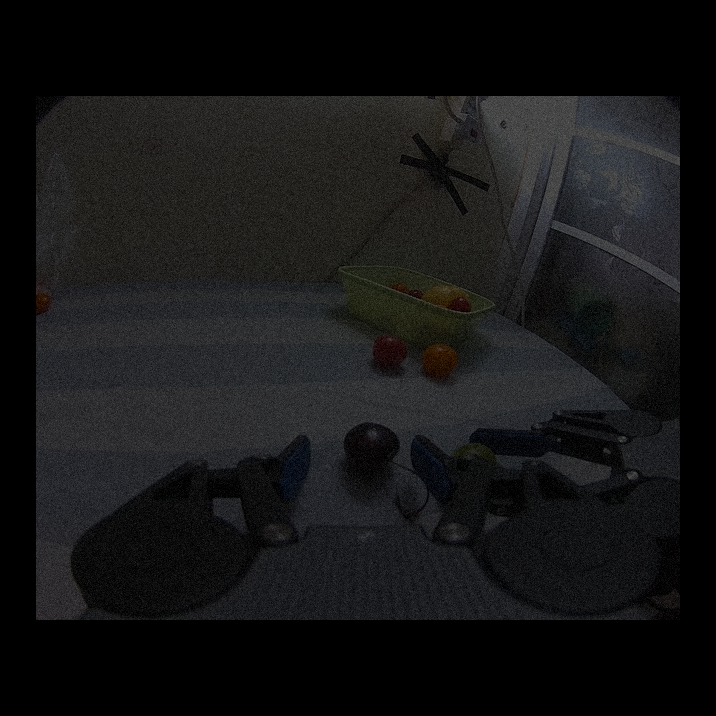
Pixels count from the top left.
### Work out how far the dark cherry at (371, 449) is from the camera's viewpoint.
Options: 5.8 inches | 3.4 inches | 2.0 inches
5.8 inches

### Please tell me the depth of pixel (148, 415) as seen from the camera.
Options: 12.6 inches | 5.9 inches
5.9 inches

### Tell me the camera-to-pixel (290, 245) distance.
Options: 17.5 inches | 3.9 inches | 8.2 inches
17.5 inches

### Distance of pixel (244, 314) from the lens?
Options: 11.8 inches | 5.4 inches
11.8 inches

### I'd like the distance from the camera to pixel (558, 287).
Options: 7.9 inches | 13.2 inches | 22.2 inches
22.2 inches

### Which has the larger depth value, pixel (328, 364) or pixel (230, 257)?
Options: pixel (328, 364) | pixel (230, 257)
pixel (230, 257)

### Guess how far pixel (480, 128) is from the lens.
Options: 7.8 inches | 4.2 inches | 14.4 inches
14.4 inches

